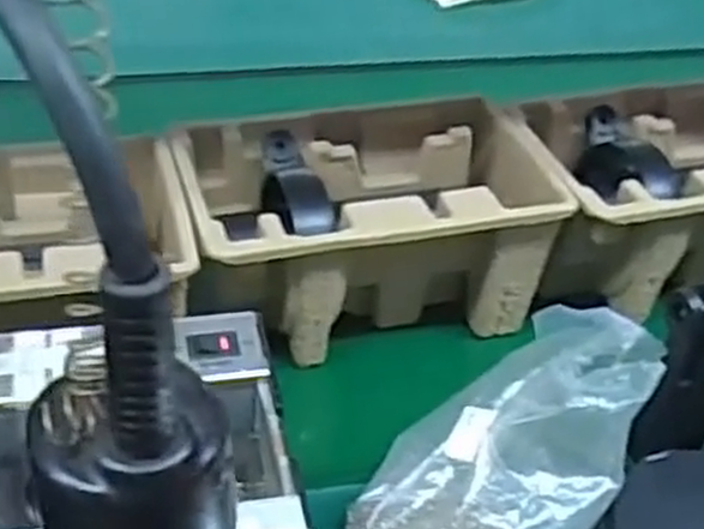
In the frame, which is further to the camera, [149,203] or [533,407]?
[149,203]

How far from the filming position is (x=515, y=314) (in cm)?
62.5

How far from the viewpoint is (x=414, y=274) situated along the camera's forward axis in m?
0.61

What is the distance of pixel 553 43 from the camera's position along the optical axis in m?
1.04

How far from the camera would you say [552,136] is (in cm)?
67.2

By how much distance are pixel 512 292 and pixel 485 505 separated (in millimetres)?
197

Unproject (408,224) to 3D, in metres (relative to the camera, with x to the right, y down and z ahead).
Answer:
(0.033, -0.022, 0.560)

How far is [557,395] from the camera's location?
18.18 inches

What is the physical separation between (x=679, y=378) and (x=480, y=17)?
0.68 meters

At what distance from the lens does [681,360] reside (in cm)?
45.7

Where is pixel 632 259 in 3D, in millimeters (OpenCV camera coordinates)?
(182, -2, 626)

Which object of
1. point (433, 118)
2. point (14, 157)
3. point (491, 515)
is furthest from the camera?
point (433, 118)

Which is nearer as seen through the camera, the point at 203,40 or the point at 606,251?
the point at 606,251

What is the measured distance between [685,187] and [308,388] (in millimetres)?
274

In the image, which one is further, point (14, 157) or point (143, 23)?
point (143, 23)

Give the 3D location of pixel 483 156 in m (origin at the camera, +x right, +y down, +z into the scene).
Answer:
(0.090, -0.072, 0.662)

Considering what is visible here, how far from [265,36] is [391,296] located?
1.617 feet

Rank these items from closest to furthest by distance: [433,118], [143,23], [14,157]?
[14,157]
[433,118]
[143,23]

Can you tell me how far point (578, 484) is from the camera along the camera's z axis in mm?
455

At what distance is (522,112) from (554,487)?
0.30m

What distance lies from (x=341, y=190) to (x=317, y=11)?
0.48m

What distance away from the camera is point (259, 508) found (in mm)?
320

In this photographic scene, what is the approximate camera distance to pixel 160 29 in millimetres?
997
